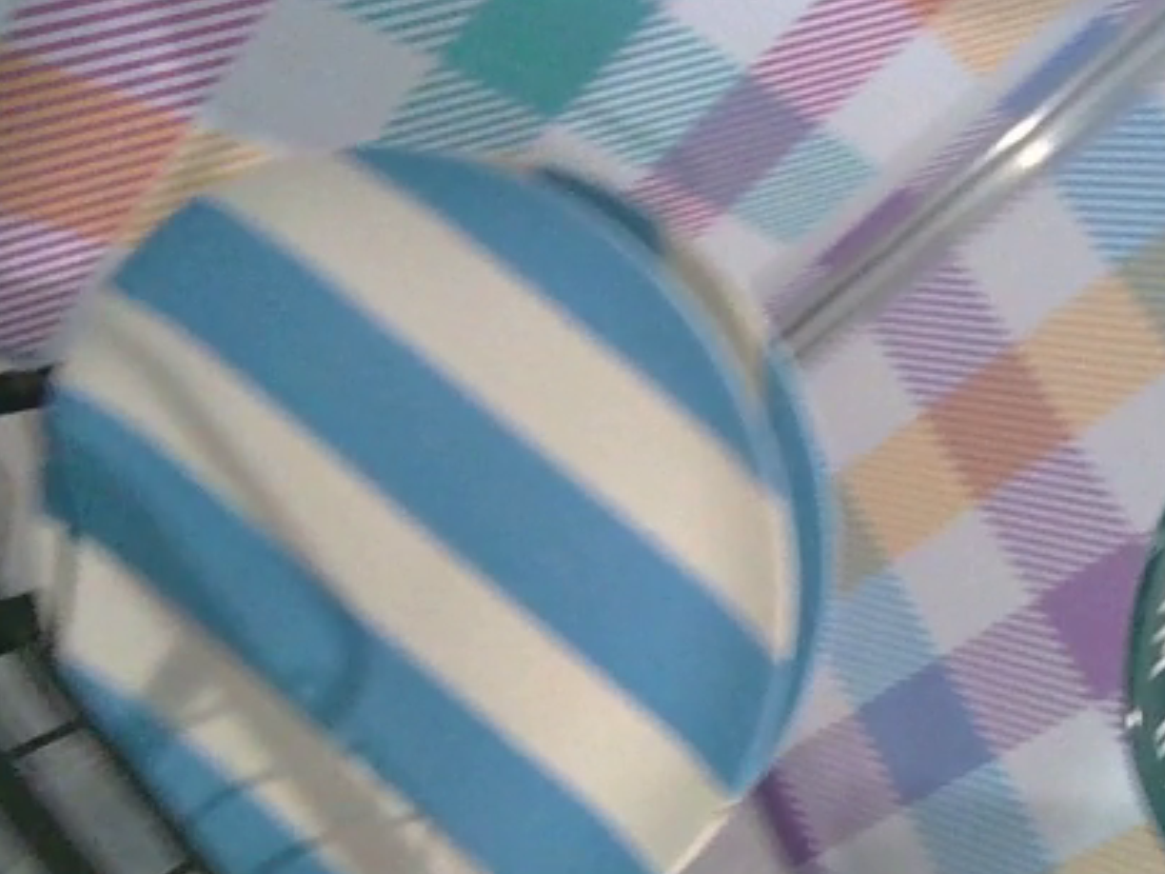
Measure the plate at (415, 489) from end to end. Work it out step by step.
Real size: about 19.8 cm
Endpoints: (158, 228), (687, 858)
Size in the image = sqrt((687 - 158)^2 + (858 - 228)^2) = 823 px
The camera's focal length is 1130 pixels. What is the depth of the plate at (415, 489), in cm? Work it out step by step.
Distance from the camera = focal length * real size / size in the image = 1130 * 19.8 / 823 = 27.2 cm
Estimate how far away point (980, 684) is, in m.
0.862
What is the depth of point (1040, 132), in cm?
82.8
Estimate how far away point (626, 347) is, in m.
0.254
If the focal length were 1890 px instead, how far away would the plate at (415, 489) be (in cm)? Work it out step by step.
Distance from the camera = focal length * real size / size in the image = 1890 * 19.8 / 823 = 45.5 cm
